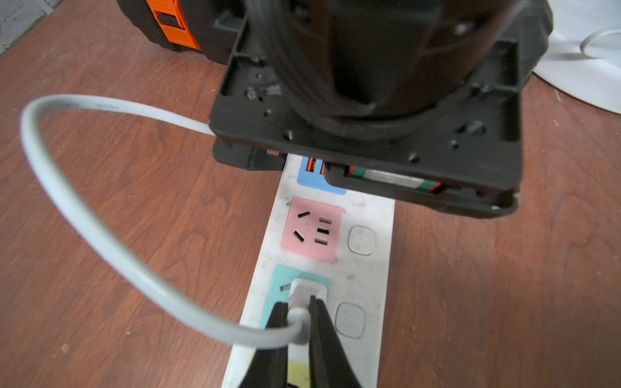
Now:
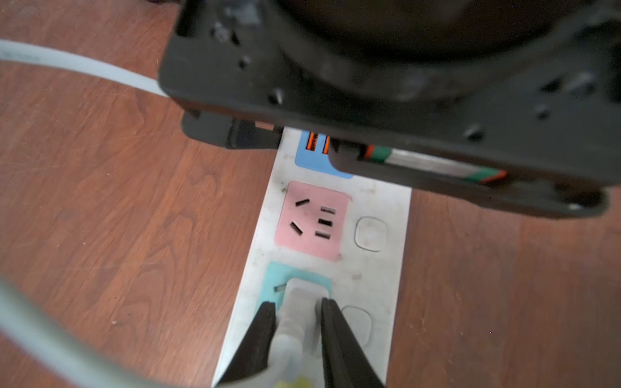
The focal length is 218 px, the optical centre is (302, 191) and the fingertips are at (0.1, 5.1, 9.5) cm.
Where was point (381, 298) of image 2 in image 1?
[372, 294]
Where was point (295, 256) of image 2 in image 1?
[298, 260]
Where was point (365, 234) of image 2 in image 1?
[357, 240]
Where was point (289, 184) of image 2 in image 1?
[292, 199]
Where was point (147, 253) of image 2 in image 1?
[162, 268]
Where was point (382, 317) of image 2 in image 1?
[373, 311]
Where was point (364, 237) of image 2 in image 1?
[356, 243]
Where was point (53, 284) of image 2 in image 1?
[72, 297]
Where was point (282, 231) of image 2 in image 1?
[286, 239]
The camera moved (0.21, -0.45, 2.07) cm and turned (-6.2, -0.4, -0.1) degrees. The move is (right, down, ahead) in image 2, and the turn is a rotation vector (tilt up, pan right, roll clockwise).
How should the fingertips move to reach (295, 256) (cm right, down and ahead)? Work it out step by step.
Match in image 1: (298, 260)
Lens distortion: small, but non-square pixels can throw off triangulation
Estimated depth ≈ 11.4 cm
Right of the camera ≈ -0.3 cm
Down from the camera ≈ 3.2 cm
From the fingertips = (right, down, depth) - fingertips = (-0.3, 3.2, 11.4) - (0.1, 5.1, 9.5) = (-0.4, -1.9, 1.9) cm
Between the fingers? no
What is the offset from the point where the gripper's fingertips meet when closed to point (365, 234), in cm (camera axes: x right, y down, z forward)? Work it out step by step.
Match in image 1: (357, 240)
Lens distortion: small, but non-square pixels can throw off triangulation
Estimated depth ≈ 11.5 cm
Right of the camera ≈ 3.4 cm
Down from the camera ≈ 2.1 cm
From the fingertips = (right, down, depth) - fingertips = (3.4, 2.1, 11.5) - (0.1, 5.1, 9.5) = (3.3, -3.0, 2.0) cm
Between the fingers? no
